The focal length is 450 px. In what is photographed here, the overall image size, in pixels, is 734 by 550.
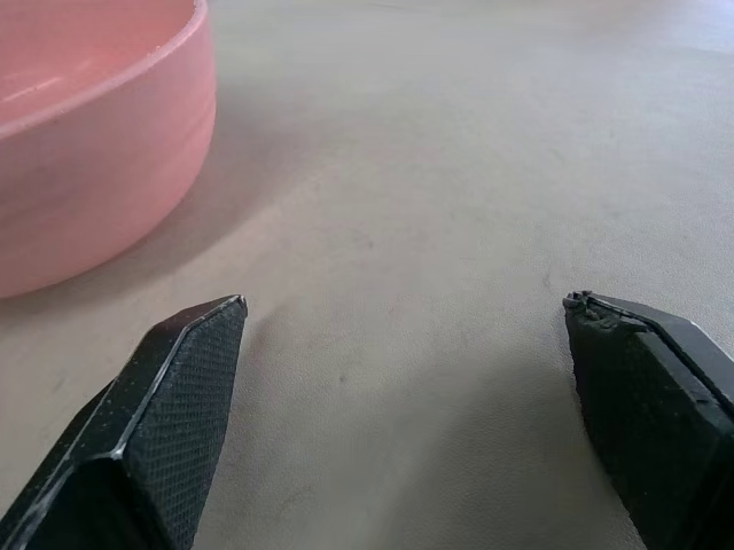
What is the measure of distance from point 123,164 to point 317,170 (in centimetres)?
6.6

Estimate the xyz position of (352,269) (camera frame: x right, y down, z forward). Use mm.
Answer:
(-2, -1, 125)

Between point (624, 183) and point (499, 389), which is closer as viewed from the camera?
point (499, 389)

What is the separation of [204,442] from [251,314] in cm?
4.9

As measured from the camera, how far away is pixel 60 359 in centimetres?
11.4

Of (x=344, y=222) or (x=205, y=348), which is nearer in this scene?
(x=205, y=348)

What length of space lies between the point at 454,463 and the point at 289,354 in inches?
1.76

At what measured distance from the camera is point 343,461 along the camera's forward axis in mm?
90

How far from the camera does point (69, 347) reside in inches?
4.60

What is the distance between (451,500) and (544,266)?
0.07m

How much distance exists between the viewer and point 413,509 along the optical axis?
0.273 ft

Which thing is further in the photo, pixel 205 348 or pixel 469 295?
pixel 469 295

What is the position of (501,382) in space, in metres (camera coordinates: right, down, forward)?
(0.031, 0.023, 0.098)

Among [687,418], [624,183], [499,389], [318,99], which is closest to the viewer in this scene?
[687,418]

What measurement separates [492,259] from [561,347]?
0.03 meters

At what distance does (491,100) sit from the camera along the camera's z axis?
0.17 meters

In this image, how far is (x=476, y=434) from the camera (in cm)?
9.1

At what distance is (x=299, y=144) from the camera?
168 mm

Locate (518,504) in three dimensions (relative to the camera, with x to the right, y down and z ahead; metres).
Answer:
(0.029, 0.042, 0.082)

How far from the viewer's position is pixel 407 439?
91mm

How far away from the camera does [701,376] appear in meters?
0.06

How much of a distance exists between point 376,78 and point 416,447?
15.9cm

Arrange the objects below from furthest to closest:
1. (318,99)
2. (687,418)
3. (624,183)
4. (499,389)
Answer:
(318,99), (624,183), (499,389), (687,418)
